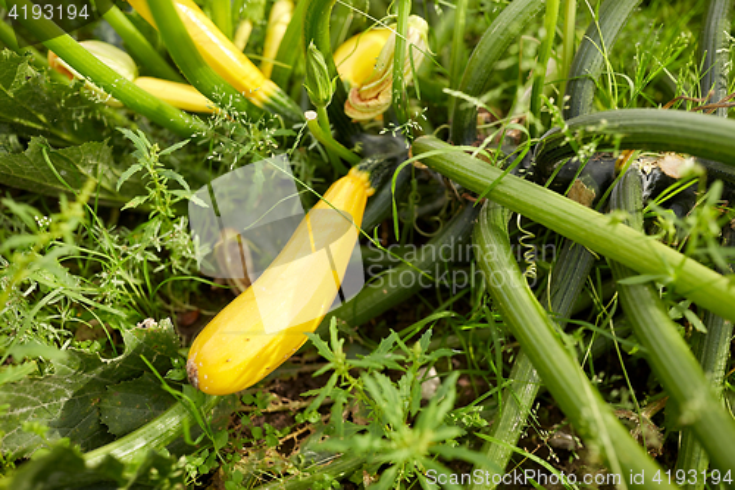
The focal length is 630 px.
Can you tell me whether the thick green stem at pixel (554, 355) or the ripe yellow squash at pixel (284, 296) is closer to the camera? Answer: The thick green stem is nearer the lens.
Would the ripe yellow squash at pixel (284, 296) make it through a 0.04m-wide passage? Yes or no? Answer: no
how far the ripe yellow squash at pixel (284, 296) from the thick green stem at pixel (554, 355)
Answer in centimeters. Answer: approx 19cm
